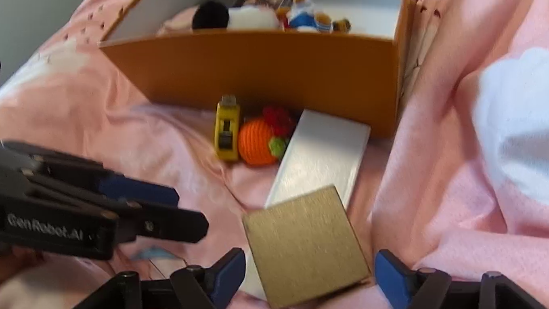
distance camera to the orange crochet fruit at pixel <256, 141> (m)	0.246
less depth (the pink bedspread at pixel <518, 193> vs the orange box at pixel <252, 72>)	pink bedspread
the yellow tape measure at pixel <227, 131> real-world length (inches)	2.3
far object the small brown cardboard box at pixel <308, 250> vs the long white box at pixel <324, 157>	long white box
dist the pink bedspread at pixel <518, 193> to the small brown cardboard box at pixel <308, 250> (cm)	11.3
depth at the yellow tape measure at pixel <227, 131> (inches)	9.9
